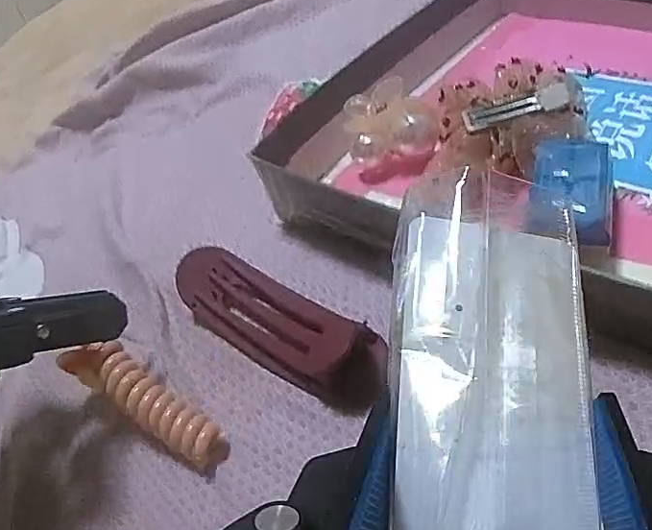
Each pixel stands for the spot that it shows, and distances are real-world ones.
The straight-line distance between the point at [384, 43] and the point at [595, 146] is 0.153 m.
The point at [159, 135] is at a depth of 0.413 m.
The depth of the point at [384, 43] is 0.314 m.
